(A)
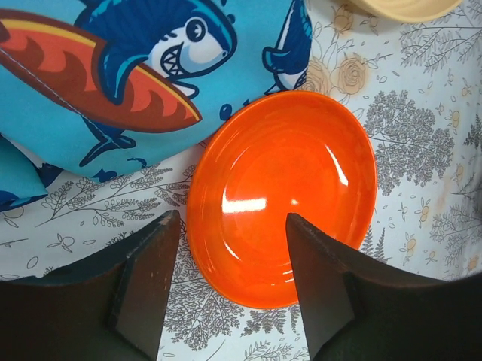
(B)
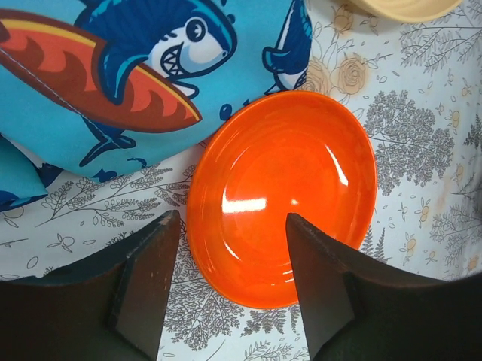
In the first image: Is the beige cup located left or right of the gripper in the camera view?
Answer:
right
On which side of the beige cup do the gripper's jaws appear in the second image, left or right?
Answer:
left
